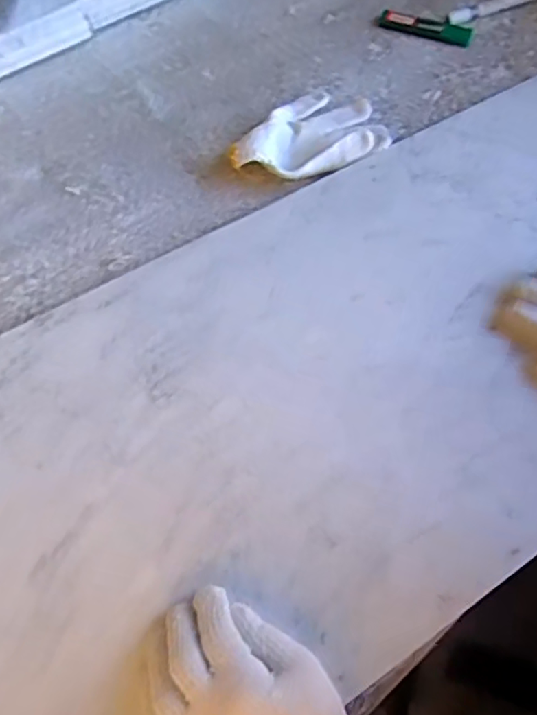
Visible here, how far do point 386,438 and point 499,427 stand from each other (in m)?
0.094

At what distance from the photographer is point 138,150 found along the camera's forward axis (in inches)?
24.83

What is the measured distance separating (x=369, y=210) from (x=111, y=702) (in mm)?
451

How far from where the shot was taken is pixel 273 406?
0.460m

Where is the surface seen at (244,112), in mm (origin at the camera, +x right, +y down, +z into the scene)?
(-19, -279, 652)

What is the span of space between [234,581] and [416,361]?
0.752 feet

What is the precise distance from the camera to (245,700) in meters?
0.329

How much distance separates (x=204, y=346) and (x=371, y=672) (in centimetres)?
28.9

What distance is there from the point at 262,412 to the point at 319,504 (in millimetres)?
91

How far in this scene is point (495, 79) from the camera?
0.614m

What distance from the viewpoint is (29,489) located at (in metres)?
0.456

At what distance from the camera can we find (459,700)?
1.469 feet

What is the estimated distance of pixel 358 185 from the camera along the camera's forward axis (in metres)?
0.544

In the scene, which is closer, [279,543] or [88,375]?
[279,543]

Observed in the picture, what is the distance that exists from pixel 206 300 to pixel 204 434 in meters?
0.128

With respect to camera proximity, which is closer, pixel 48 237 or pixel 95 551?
pixel 95 551

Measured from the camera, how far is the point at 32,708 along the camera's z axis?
1.282 feet

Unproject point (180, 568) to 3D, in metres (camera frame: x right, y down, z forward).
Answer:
(-0.060, 0.157, 0.414)

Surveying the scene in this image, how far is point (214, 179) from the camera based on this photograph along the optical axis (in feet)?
1.983

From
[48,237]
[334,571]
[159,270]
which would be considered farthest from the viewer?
[48,237]

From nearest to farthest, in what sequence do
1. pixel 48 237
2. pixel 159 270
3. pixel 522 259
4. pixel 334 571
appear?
pixel 334 571 < pixel 522 259 < pixel 159 270 < pixel 48 237

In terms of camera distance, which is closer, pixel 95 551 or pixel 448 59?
pixel 95 551

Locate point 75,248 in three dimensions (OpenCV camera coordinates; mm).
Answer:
(-180, -105, 586)
